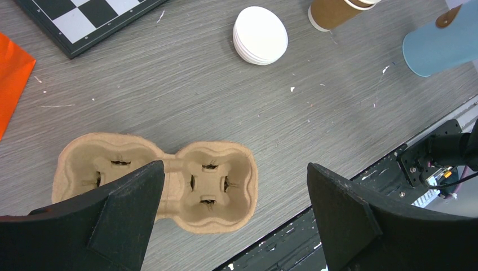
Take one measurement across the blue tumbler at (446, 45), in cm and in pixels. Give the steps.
True size ≈ 9.8 cm
Endpoints: (437, 19), (454, 66)
Size in the image = √((454 - 437)² + (66 - 19)²) = 50 px
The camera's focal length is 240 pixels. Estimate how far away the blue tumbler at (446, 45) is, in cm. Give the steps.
Distance = focal length · true size / size in the image = 240 · 9.8 / 50 = 47.0 cm
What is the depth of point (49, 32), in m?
0.303
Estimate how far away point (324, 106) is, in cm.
44.4
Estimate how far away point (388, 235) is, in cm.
6.9
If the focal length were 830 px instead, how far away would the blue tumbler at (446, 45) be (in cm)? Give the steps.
Distance = focal length · true size / size in the image = 830 · 9.8 / 50 = 162.7 cm
